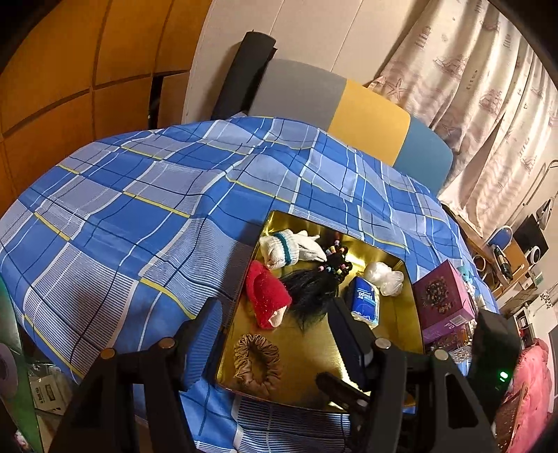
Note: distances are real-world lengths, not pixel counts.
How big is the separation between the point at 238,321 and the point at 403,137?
1115 millimetres

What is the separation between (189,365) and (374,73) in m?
1.383

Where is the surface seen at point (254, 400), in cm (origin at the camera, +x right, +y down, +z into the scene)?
(-2.2, 17.6, 19.2)

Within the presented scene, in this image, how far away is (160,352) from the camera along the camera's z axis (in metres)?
0.068

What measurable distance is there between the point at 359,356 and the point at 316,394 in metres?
0.199

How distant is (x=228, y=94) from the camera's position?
897 mm

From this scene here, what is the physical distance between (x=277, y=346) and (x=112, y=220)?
1.083 ft

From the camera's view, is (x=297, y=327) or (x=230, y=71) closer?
(x=297, y=327)

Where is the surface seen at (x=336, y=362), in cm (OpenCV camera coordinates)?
(8.4, 16.1, 25.0)

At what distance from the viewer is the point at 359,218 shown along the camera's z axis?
512 millimetres

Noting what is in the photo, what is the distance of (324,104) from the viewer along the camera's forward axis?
82.5cm

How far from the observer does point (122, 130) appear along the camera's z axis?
0.674 meters

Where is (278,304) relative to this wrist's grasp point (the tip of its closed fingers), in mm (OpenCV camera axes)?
(5, 37, 117)

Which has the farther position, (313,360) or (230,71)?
(230,71)

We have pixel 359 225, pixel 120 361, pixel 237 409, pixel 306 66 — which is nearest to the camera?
pixel 120 361

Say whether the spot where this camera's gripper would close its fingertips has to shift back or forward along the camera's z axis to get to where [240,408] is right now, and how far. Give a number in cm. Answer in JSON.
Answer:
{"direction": "forward", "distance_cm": 5.1}

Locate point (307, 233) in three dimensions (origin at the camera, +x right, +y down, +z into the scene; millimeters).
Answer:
(57, -17, 371)

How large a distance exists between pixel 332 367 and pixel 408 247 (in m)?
0.438

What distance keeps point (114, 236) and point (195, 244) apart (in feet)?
0.450

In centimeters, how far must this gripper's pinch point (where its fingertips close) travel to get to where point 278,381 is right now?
14.1

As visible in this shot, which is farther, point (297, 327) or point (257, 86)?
point (257, 86)

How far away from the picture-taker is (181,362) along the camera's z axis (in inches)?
2.62

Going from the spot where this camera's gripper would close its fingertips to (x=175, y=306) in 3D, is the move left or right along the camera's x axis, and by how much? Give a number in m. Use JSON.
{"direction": "left", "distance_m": 0.118}

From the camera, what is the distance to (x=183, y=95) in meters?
1.020

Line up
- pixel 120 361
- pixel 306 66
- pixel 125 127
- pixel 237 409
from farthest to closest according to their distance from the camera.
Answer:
pixel 306 66
pixel 125 127
pixel 237 409
pixel 120 361

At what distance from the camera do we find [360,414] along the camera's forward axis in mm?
108

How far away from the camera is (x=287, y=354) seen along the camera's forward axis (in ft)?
0.798
